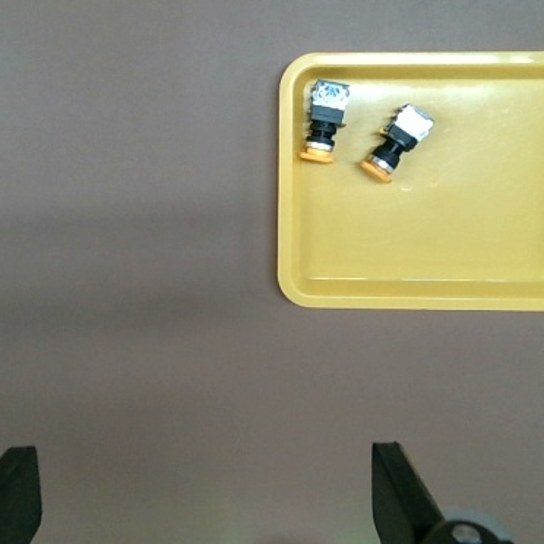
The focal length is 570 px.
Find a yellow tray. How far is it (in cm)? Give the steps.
Position in the image: (476, 230)
Endpoints: (448, 53), (448, 309)
Span in the image = 309 − 53 = 256 px
Real span ≈ 26.4 cm
Distance from the camera = focal length × real span ÷ span in the image = 570 × 26.4 ÷ 256 = 58.8 cm
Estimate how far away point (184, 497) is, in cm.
70.5
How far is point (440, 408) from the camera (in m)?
0.659
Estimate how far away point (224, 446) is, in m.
0.687
